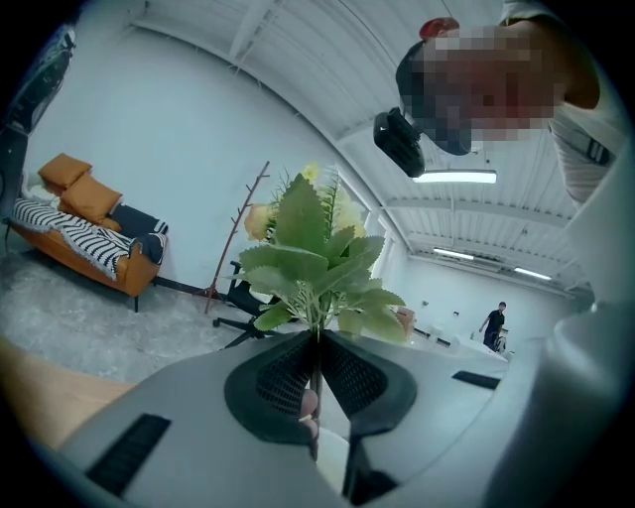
[request] The spot at pixel (233, 237) and the spot at pixel (282, 124): distance in m? Reply in plain English.
[reply] Around 1.6 m.
[request] The spot at pixel (185, 268) and the spot at pixel (294, 164): distance in m? Reply in plain English.
[reply] Around 1.9 m.
[request] The spot at pixel (435, 185) and the spot at pixel (255, 161): distance in m? Reply in plain English.
[reply] Around 2.9 m.
